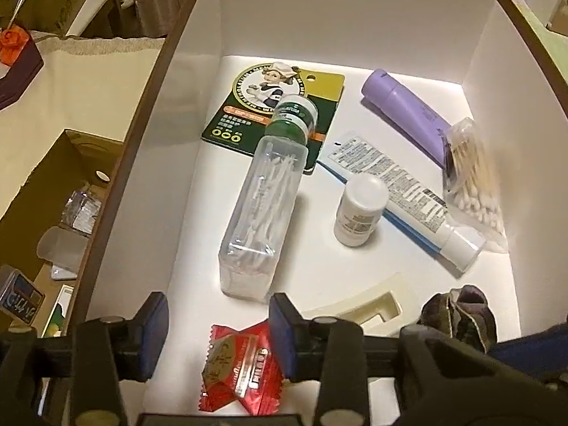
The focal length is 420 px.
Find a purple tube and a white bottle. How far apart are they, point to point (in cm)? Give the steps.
Purple tube: pixel (414, 117), depth ≈ 29.5 cm
White bottle: pixel (364, 198), depth ≈ 22.5 cm
Offset in the image plane ≈ 9.3 cm
Depth offset = 29.5 - 22.5 = 7.0 cm
Total distance = sqrt(offset in the image plane^2 + depth offset^2) = sqrt(9.3^2 + 7.0^2) = 11.6 cm
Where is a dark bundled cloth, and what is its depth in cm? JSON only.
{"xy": [460, 314], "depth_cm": 17.2}
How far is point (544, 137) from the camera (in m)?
0.206
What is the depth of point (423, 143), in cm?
29.4
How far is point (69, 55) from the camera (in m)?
0.834
